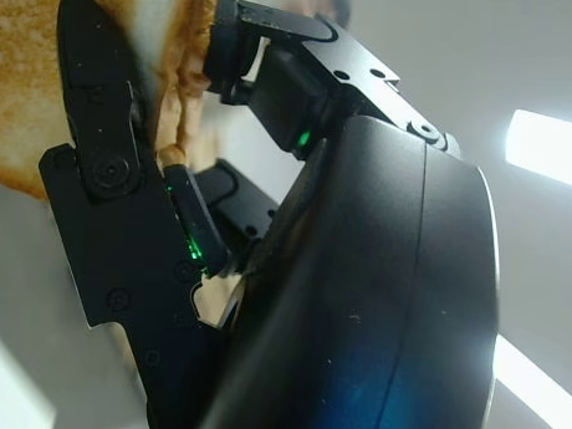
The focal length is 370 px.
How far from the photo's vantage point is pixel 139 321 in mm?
70

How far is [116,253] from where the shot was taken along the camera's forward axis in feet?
0.237

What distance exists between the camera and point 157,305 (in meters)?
0.071

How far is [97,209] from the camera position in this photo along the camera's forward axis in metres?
0.074

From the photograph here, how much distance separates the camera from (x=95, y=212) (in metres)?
0.073

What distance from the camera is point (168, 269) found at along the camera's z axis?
74 millimetres

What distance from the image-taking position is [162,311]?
0.234ft
